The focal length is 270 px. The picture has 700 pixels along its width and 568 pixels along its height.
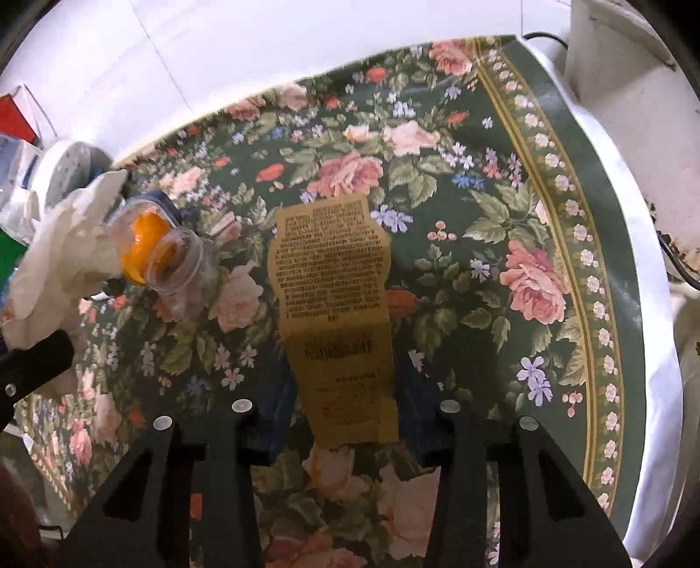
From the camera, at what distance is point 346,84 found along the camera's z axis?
217mm

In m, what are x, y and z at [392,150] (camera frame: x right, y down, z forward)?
(0.036, -0.106, 0.186)

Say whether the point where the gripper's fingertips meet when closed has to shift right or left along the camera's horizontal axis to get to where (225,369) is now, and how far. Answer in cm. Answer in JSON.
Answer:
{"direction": "left", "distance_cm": 6.8}

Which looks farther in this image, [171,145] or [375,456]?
[171,145]

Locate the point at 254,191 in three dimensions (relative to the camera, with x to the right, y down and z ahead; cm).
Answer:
(-7.3, -7.7, 19.5)

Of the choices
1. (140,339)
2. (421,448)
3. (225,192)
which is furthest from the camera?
(225,192)

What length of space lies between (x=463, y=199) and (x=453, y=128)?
81 mm

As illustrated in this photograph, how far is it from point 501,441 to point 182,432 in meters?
0.100

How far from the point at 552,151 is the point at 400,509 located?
0.709 feet

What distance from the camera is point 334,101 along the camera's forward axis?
0.763 feet

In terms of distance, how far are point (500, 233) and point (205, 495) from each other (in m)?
0.175

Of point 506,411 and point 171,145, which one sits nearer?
point 506,411

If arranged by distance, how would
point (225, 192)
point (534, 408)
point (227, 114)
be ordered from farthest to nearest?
point (227, 114), point (225, 192), point (534, 408)

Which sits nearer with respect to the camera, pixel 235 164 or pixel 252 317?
pixel 252 317

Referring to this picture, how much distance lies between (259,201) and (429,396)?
0.570ft

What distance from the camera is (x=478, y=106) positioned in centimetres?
15.8

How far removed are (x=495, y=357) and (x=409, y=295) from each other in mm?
53

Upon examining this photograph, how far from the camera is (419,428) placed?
71 millimetres

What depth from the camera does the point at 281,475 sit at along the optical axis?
3.93 inches

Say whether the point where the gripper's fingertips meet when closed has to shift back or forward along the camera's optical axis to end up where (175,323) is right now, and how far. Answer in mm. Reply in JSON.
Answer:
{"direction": "forward", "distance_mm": 23}

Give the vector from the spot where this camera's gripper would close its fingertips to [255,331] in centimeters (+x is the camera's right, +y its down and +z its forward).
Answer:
(-5.1, -1.2, 1.0)

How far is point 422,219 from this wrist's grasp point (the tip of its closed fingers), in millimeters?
92

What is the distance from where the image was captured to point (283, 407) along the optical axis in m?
0.084

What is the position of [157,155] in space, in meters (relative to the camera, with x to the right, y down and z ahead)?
(-0.275, -0.192, 0.283)

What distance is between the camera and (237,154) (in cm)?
23.3

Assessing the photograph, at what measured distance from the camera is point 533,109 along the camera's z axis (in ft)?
0.386

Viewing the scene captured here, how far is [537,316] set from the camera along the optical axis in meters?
0.111
